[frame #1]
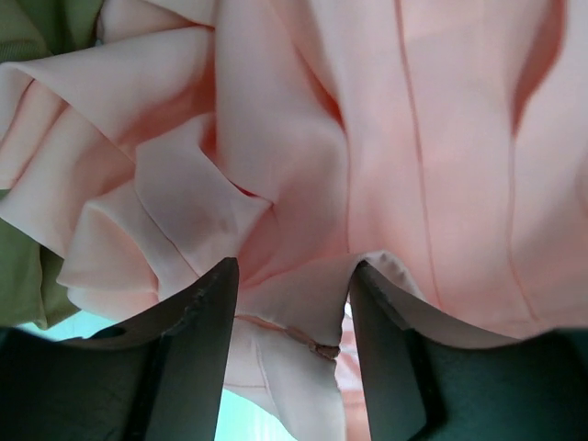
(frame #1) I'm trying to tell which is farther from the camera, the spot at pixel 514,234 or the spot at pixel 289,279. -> the spot at pixel 514,234
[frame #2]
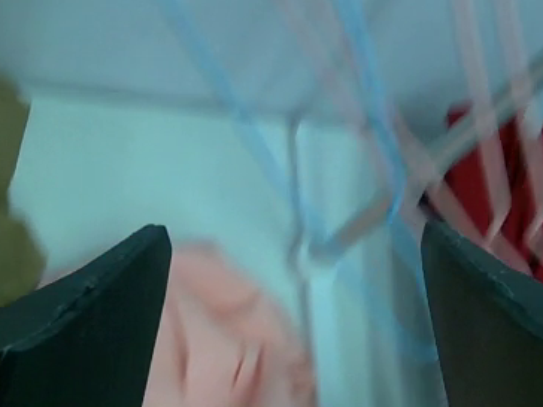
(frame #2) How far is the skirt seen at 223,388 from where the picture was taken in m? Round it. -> 0.54 m
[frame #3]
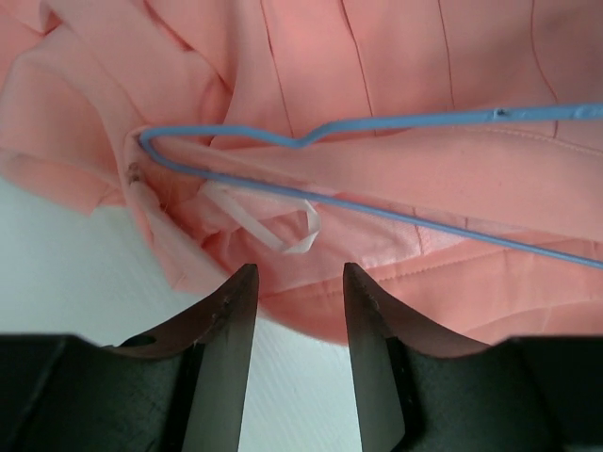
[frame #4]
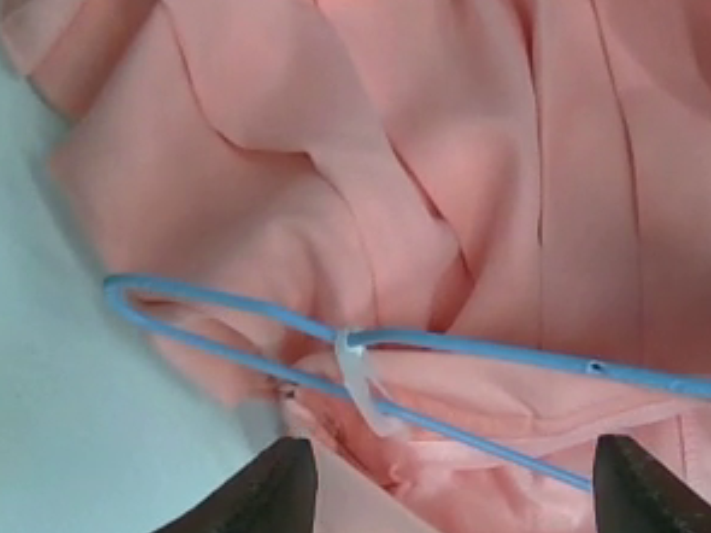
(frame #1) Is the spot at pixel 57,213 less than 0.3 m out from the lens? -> yes
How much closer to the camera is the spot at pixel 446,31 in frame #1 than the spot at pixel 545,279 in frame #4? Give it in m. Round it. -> 0.16 m
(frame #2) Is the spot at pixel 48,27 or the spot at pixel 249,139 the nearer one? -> the spot at pixel 48,27
